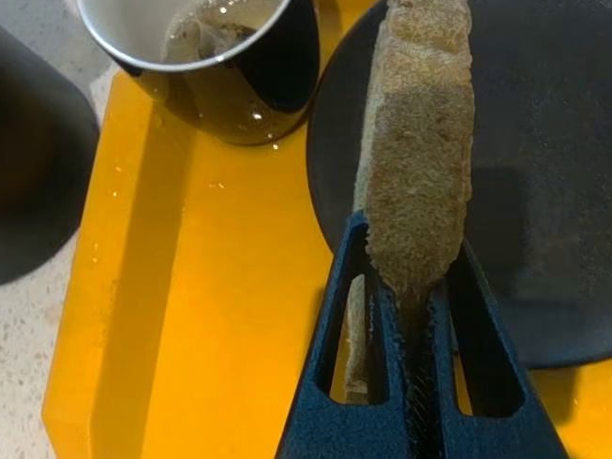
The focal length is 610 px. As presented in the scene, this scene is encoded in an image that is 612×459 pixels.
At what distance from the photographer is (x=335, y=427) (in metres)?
0.079

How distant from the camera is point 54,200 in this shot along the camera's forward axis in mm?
305

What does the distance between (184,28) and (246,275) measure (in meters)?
0.121

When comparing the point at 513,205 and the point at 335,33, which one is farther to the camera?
the point at 335,33

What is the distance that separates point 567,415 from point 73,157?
10.42 inches

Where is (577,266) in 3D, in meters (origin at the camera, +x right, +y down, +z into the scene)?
(0.120, 0.016, 0.258)

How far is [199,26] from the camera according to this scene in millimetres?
291

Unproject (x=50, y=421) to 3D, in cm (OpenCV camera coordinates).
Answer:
(-11.3, 8.5, 26.9)

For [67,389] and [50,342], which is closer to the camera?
[67,389]

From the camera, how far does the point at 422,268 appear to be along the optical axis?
10.1cm

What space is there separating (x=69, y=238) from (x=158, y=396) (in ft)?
0.324

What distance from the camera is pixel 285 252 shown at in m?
0.297

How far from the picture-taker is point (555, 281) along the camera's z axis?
25.8 cm

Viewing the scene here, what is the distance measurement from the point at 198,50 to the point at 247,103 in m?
0.049

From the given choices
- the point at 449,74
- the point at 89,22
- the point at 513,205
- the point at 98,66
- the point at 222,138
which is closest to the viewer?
the point at 449,74

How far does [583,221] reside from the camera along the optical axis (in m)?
0.263

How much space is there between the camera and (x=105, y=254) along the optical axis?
28.6 centimetres
